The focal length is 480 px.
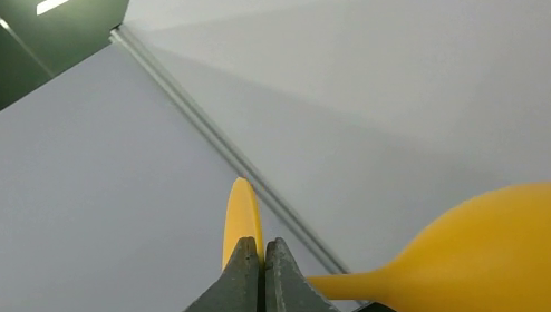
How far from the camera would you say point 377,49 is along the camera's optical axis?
67.5 centimetres

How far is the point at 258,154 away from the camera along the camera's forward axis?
1.00m

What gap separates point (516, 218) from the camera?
0.17 metres

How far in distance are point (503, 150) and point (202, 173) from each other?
58.3cm

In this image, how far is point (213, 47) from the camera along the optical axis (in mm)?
889

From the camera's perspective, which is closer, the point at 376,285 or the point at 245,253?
the point at 245,253

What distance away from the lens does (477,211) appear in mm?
177

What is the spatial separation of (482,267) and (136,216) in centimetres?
83.1

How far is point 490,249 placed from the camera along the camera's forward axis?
0.16m

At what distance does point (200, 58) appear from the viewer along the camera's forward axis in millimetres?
932

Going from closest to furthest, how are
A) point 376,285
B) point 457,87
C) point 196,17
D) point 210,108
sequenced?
point 376,285 → point 457,87 → point 196,17 → point 210,108

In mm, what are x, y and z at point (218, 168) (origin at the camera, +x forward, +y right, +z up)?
(1024, -122, -29)

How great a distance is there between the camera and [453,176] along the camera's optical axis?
722 millimetres

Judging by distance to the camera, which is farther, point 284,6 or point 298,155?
point 298,155

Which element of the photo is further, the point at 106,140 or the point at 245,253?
the point at 106,140

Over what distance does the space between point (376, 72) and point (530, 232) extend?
0.56 metres

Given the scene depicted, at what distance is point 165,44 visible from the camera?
970mm

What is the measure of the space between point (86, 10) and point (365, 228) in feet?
3.59

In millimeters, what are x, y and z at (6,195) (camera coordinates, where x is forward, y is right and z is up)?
(826, -469, -69)

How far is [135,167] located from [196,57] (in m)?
0.25

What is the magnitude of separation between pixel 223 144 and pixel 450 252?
88.6cm

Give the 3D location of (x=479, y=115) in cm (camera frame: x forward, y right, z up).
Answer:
(63.6, 26.5, 5.2)

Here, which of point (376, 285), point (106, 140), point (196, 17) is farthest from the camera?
point (106, 140)
